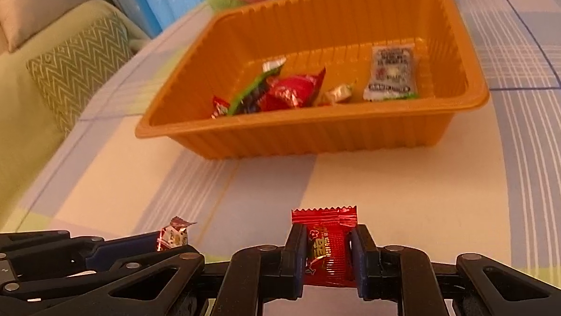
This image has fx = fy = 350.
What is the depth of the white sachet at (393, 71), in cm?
31.0
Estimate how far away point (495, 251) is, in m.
0.191
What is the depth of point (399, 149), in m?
0.269
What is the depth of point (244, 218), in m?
0.256
